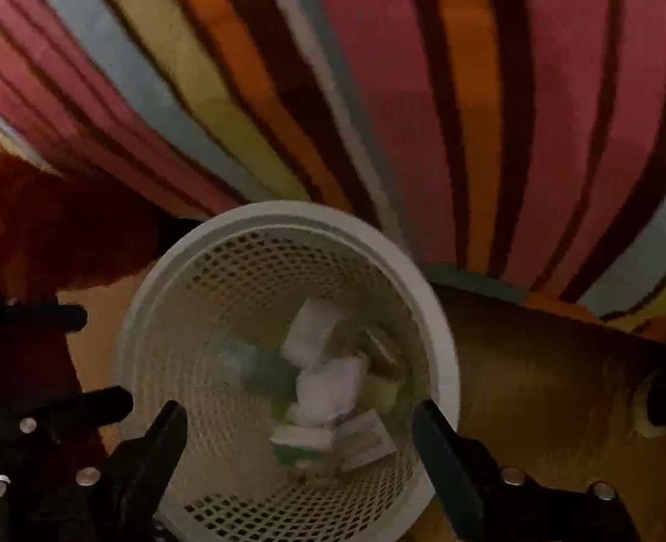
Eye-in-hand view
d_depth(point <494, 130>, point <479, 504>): 0.078 metres
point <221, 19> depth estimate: 0.116 metres
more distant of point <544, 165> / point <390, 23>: point <544, 165>
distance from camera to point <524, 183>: 0.162 metres
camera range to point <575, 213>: 0.162 metres
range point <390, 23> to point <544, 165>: 0.096 metres
